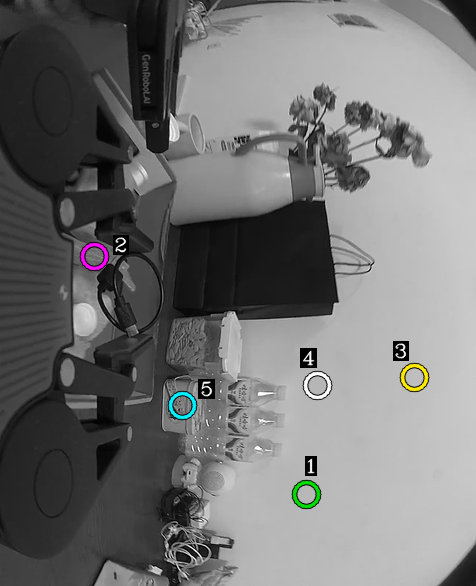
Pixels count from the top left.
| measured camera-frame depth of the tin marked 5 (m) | 0.470 |
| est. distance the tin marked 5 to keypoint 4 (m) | 0.289 |
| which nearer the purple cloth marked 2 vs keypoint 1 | purple cloth marked 2 |
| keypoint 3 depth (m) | 0.467 |
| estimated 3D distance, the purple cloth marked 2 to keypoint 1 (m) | 0.622 |
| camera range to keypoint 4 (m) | 0.536 |
